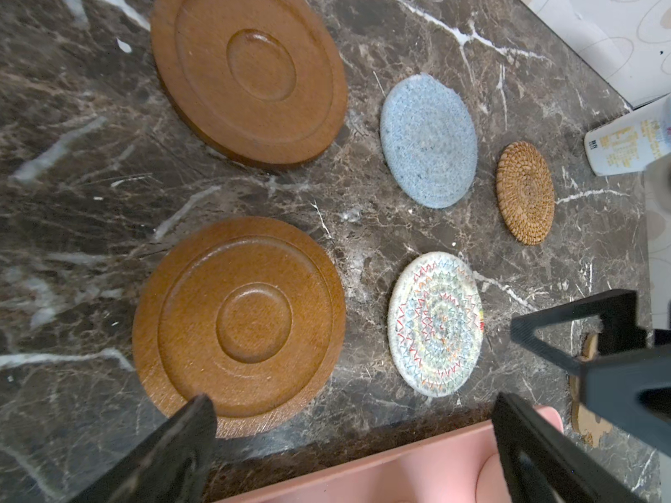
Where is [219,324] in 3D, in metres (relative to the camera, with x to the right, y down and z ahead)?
(-0.060, 0.036, 0.154)

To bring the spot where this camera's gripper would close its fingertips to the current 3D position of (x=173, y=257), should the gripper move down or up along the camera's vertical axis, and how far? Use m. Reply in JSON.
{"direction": "up", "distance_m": 0.048}

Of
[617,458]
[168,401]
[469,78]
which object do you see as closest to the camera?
[168,401]

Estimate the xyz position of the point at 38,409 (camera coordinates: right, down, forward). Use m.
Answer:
(-0.124, 0.062, 0.127)

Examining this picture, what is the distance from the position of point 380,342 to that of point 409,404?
0.054 m

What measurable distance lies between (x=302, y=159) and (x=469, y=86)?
20.4 cm

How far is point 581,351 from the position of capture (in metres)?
0.337

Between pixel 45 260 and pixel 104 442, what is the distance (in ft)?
0.264

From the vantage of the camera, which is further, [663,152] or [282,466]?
[663,152]

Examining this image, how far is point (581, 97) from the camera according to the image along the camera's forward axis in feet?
1.251

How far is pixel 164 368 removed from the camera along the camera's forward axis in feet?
0.455

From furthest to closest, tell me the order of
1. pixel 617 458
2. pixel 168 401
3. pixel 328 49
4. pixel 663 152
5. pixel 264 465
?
pixel 617 458 → pixel 663 152 → pixel 328 49 → pixel 264 465 → pixel 168 401

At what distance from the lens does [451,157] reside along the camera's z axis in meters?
0.240

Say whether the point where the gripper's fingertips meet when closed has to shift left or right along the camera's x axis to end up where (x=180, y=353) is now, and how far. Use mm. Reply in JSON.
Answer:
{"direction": "left", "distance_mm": 81}

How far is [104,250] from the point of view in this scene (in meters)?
0.140

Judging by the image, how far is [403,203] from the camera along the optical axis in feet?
0.728

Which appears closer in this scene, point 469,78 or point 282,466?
point 282,466

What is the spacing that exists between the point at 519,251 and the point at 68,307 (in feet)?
1.155

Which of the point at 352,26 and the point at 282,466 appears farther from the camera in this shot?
the point at 352,26

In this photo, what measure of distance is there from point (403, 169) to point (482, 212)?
106 mm

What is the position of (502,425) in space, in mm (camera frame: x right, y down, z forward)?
(55, 53, 88)

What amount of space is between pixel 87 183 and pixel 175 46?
0.251 feet

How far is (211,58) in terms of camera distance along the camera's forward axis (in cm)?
15.7

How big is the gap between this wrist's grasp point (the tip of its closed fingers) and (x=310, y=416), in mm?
97

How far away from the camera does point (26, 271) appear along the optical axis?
5.05 inches

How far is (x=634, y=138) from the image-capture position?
0.324m

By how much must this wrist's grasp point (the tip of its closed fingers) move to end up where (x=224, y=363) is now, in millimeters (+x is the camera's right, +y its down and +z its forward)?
(-64, 4, 56)
